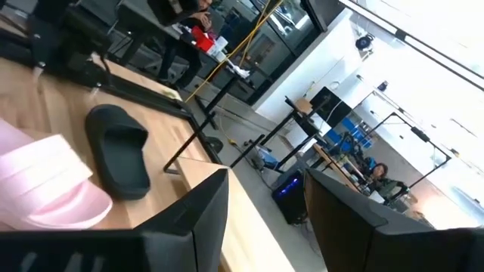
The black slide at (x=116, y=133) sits 45.4 cm from the camera.
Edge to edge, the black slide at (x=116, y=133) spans 9.6 cm.
